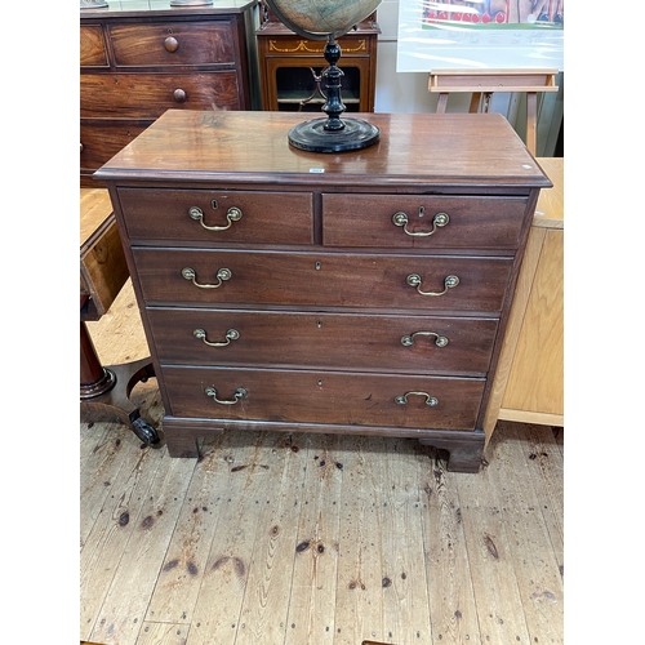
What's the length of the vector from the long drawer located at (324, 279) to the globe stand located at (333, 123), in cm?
approx. 39 cm
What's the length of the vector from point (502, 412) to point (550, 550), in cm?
approx. 39 cm
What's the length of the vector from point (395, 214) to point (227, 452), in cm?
approx. 95 cm
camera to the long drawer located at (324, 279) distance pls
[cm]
approx. 179 cm
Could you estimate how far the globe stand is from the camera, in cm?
approx. 183 cm
